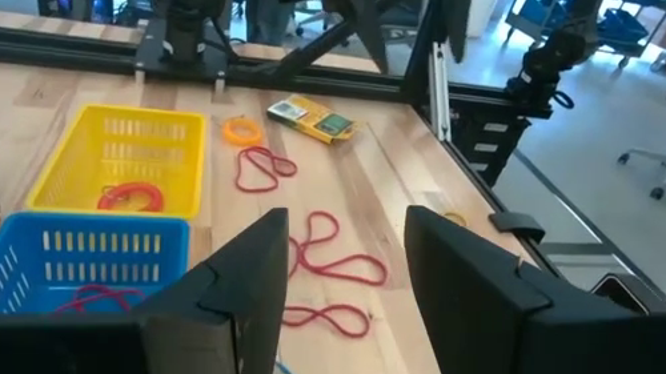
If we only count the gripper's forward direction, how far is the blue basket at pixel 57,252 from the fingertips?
152mm.
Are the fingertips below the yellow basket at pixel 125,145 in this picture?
Yes.
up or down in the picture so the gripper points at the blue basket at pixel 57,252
Down.
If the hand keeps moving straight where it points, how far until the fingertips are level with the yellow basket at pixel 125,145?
303mm.
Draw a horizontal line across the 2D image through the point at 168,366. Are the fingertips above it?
Yes.
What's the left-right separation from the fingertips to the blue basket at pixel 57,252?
184mm left.
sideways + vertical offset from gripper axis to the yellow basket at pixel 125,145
196mm left, then 85mm down.
